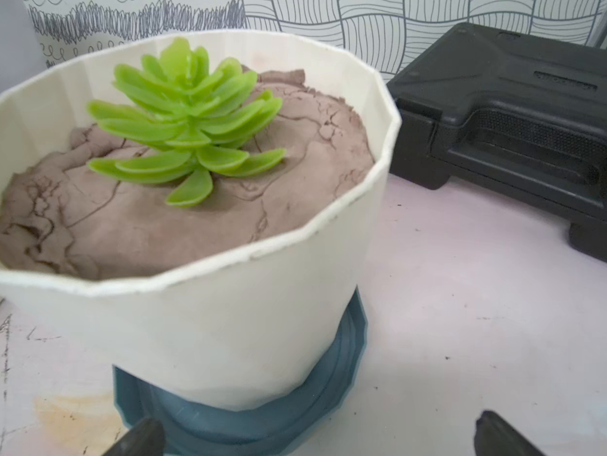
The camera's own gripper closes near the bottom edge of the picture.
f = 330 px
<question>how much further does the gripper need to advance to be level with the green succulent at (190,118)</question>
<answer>5.1 centimetres</answer>
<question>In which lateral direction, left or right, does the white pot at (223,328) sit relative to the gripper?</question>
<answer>left</answer>
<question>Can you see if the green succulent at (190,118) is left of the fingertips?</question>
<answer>yes</answer>
